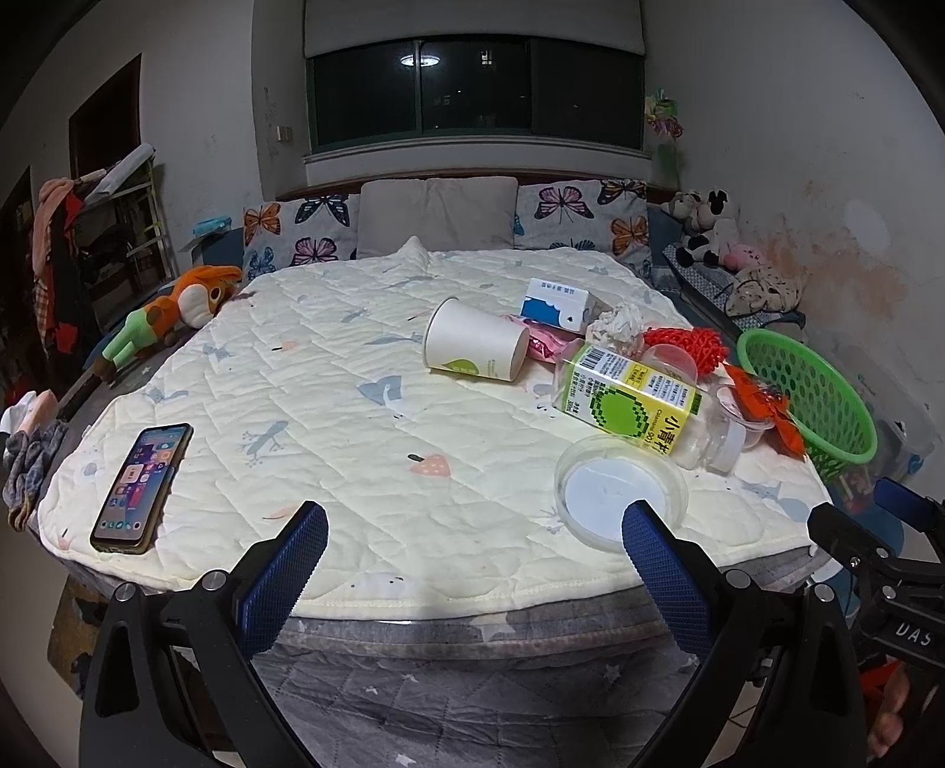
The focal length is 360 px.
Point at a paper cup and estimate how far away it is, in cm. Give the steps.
Pixel: (464, 339)
Edges: (470, 374), (481, 311)
Size in pixels = √((481 − 470)² + (374 − 311)²) = 64 px
Actual size ≈ 5.9 cm
Distance = focal length × actual size / size in pixels = 360 × 5.9 / 64 = 33.2 cm
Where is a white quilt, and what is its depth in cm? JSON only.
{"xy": [306, 393], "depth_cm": 34.1}
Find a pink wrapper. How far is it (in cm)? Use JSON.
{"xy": [546, 342], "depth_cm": 34.5}
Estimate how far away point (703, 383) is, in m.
0.33
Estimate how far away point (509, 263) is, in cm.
62.7
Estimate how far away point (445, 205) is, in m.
1.16
